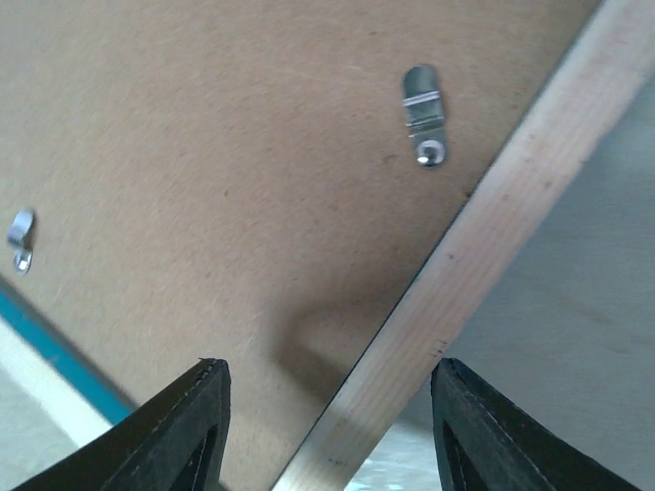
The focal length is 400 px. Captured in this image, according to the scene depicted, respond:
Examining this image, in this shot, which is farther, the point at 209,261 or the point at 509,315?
the point at 209,261

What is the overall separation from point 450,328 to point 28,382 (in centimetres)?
14.6

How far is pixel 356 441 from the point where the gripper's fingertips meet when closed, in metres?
0.019

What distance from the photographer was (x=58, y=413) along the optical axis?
0.440 feet

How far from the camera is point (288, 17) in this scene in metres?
0.115

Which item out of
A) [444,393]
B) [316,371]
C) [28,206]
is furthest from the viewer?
[28,206]

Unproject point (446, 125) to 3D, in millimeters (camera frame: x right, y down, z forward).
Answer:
(30, -30, 102)

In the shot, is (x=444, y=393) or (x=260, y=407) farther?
(x=260, y=407)

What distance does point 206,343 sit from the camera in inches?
4.94

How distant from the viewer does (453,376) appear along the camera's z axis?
86 millimetres

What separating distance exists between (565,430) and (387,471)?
4.8cm

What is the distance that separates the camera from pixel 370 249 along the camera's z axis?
10.9cm

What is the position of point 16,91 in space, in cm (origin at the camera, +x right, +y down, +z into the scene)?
(-11.8, -5.8, 15.0)

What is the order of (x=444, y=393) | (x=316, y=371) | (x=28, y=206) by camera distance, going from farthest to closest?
(x=28, y=206) → (x=316, y=371) → (x=444, y=393)

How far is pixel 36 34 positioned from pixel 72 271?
0.291 feet

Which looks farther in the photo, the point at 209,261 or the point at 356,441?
the point at 209,261

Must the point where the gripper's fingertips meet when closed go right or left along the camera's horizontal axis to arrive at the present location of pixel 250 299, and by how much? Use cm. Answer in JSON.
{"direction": "left", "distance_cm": 2.4}

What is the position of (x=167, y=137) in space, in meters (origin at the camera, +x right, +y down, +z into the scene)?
(-0.052, -0.034, 0.130)

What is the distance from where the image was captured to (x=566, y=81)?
0.279 feet

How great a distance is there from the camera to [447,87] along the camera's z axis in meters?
0.102

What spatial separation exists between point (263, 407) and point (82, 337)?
0.074 meters

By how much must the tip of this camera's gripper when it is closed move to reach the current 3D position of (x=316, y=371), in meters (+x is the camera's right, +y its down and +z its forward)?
(-0.004, 0.003, 0.018)

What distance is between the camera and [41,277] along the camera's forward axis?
0.486ft

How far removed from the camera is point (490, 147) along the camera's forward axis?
99mm

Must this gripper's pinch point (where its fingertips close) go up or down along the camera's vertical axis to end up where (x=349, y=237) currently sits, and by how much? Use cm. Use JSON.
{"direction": "up", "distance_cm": 3.5}

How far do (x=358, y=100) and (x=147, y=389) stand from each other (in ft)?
0.371
